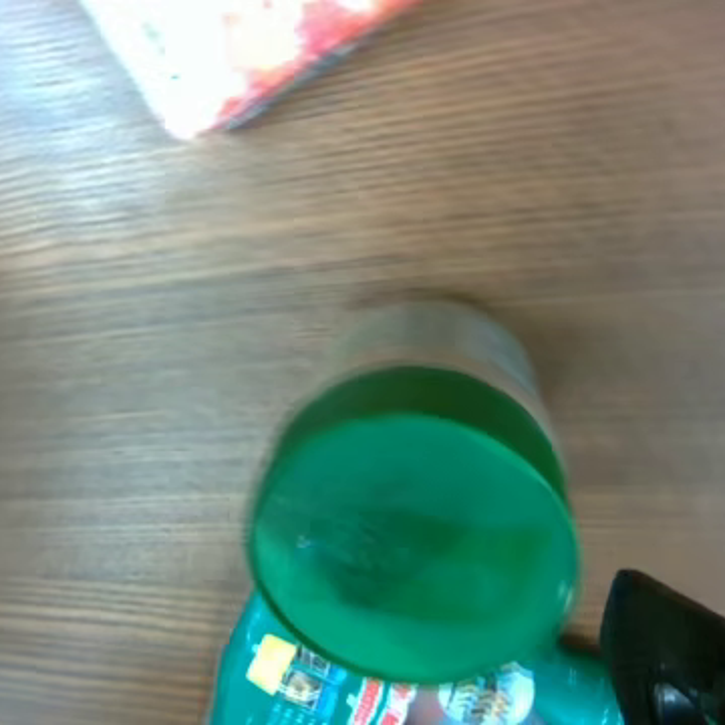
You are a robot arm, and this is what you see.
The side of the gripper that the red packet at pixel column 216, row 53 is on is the left.
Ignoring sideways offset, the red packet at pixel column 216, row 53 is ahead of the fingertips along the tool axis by 106mm.
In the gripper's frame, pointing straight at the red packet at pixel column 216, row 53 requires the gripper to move up.
